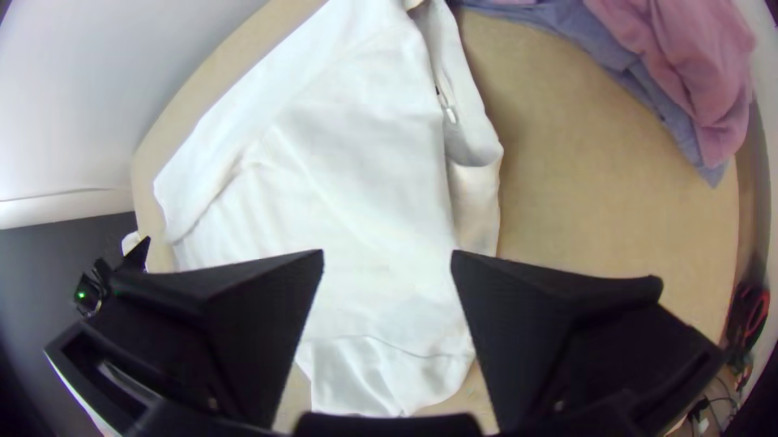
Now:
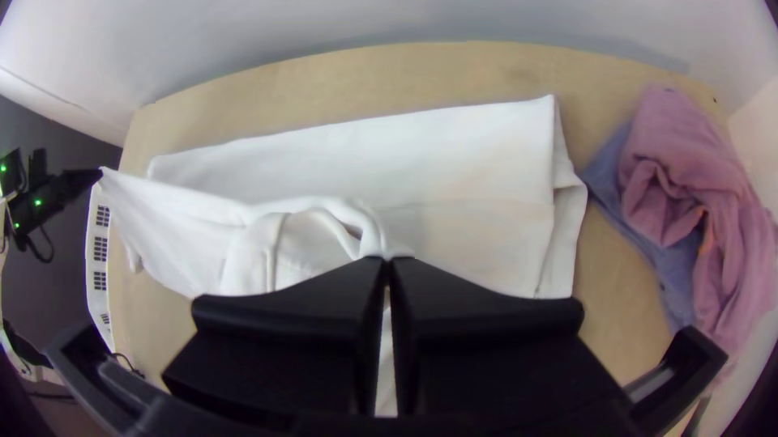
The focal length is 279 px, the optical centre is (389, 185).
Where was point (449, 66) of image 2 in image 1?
out of view
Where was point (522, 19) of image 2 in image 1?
out of view
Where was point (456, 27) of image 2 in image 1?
out of view
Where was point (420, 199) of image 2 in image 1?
[319, 72]
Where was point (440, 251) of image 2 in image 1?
[344, 98]
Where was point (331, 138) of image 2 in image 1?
[258, 73]
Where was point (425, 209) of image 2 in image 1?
[325, 76]
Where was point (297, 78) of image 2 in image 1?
[229, 52]
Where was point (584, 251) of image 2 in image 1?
[474, 47]
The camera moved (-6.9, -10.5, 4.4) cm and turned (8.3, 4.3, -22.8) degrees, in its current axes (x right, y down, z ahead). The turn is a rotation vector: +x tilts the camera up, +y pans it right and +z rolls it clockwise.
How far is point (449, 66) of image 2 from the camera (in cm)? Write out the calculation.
Same point in image 1: out of view, so can't triangulate
Depth by eye ≈ 24.9 cm
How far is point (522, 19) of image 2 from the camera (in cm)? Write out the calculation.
Same point in image 1: out of view, so can't triangulate
Depth by eye ≈ 25.2 cm
